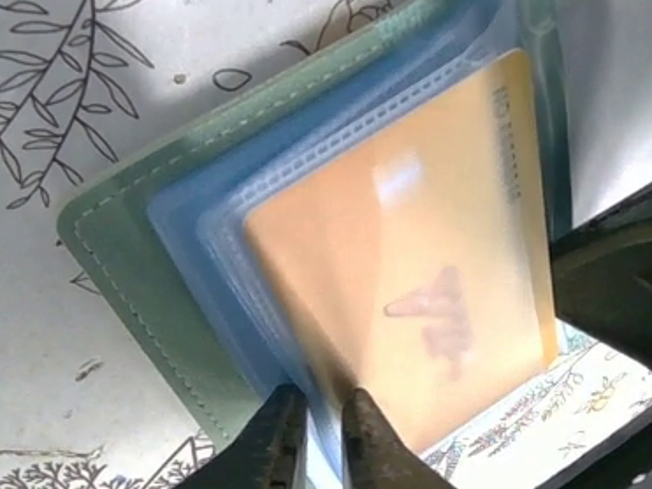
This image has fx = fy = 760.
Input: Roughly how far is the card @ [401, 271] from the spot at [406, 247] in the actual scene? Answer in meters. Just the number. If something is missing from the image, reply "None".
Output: 0.005
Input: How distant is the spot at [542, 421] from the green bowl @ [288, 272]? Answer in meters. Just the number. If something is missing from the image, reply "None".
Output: None
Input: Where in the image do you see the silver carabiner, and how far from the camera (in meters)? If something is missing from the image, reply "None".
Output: None
